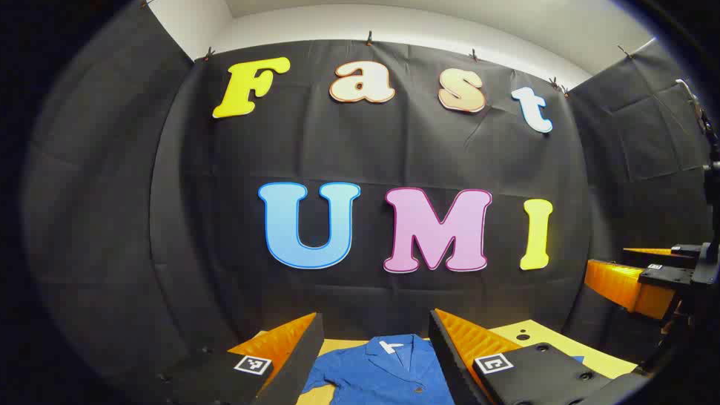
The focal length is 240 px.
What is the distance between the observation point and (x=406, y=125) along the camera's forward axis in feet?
2.42

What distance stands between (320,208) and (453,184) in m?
0.43

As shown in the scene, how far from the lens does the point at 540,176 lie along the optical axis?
0.71 meters

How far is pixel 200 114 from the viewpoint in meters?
0.76

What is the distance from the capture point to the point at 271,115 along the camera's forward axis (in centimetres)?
75.2

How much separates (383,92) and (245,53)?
0.70 m

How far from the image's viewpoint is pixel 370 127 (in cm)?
74.0

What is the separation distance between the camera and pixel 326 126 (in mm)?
743

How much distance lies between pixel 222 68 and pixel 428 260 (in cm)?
124.0

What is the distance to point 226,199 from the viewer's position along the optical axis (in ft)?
2.41

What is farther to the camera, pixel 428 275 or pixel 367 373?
pixel 428 275

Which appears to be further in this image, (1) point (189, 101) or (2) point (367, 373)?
(1) point (189, 101)

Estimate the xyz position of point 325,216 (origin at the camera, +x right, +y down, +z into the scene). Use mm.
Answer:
(-105, 50, 719)

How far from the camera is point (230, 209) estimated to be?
0.73 m

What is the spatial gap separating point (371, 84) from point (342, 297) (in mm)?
837

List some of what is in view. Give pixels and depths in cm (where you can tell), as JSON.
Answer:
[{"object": "yellow table", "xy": [541, 331], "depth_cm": 56.3}, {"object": "blue button-front jacket", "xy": [382, 403]}, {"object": "dark stand", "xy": [712, 184]}]

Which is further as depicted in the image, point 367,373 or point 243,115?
point 243,115

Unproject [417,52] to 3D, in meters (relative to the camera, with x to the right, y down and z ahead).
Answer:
(0.223, -0.706, 0.769)
